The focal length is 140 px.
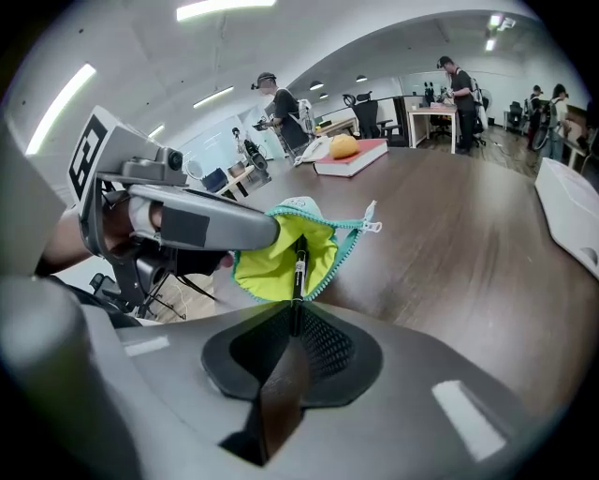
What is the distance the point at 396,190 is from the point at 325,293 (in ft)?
0.929

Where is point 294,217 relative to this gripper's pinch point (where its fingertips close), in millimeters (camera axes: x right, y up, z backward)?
(3, 67, -11)

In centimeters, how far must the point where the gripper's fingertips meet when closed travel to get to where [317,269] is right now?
4.0

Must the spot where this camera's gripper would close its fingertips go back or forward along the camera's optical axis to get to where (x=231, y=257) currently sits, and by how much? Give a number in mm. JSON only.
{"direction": "forward", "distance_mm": 23}

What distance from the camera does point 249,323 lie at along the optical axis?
6.8 centimetres

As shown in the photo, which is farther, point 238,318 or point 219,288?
point 219,288

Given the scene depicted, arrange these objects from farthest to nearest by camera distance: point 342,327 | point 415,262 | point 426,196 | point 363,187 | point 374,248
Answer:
point 363,187
point 426,196
point 374,248
point 415,262
point 342,327

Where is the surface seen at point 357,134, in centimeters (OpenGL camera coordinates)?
(105.8, 180.6, -213.8)

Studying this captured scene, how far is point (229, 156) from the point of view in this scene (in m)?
3.910

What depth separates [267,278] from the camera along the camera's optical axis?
0.131m

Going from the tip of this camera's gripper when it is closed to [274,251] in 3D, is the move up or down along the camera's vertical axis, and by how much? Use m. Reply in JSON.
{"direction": "up", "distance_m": 0.038}

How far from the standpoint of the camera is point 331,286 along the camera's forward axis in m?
0.190

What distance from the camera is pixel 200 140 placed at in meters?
3.268

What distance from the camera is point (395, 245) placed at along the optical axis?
19.4 cm

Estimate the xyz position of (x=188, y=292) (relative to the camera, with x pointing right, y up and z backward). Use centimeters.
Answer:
(-147.0, -78.7, -151.1)

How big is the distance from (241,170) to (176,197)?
183.1cm

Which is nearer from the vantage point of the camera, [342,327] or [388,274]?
[342,327]

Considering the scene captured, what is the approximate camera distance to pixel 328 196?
14.77 inches

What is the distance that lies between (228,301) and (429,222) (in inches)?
15.41

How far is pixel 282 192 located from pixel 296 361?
50.4cm

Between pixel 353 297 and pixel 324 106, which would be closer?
pixel 353 297

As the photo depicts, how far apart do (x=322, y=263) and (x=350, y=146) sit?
17.30 inches

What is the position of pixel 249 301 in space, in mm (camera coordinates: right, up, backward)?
(-85, -116, -221)

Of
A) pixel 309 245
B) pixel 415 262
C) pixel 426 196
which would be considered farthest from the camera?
pixel 426 196

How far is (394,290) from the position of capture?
150 mm

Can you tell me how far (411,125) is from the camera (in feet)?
5.385

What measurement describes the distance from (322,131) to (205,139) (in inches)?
142.15
